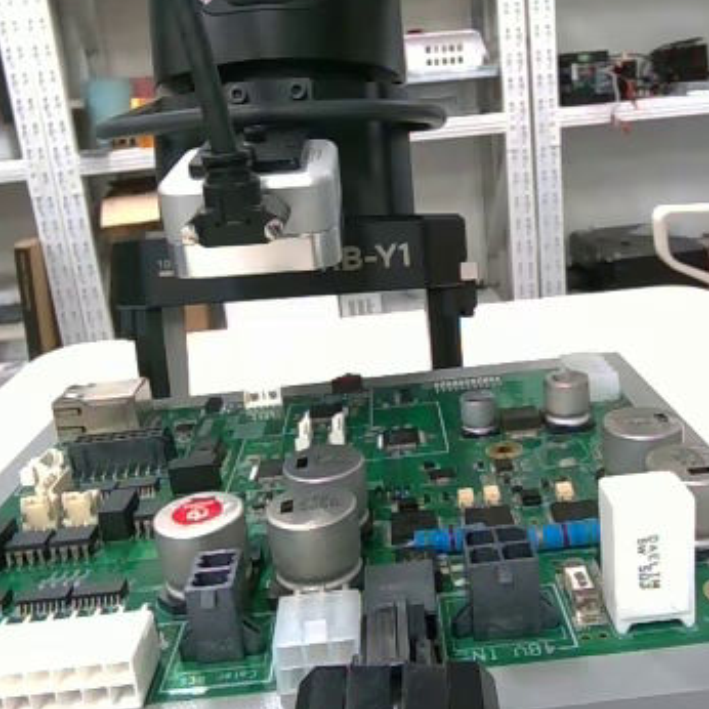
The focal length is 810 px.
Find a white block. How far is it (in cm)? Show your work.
Position in the image: (648, 535)
Opposite edges: (645, 474), (650, 622)
Apparent size = √((650 - 645)² + (622 - 474)²) = 148 px
Actual size ≈ 2.7 cm
Distance = focal length × actual size / apparent size = 810 × 2.7 / 148 = 14.8 cm
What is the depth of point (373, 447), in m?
0.236
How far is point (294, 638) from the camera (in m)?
0.139
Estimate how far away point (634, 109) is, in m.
2.515
